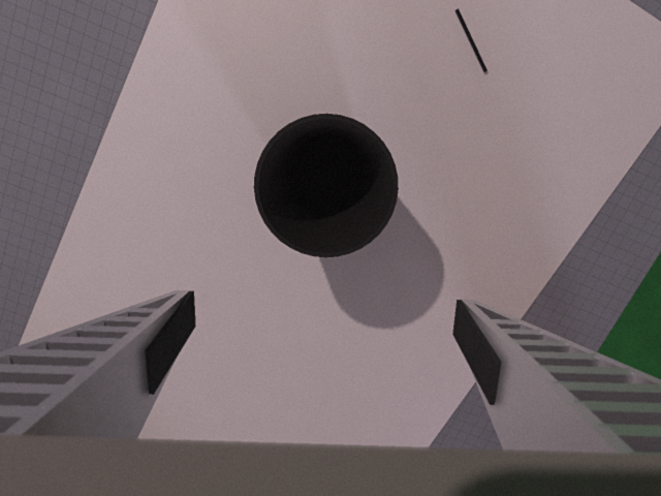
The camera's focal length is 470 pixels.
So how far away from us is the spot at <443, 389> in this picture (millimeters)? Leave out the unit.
440
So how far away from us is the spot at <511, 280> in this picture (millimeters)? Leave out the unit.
410
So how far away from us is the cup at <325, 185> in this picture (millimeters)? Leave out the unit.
382
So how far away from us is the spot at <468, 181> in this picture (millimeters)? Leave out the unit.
386
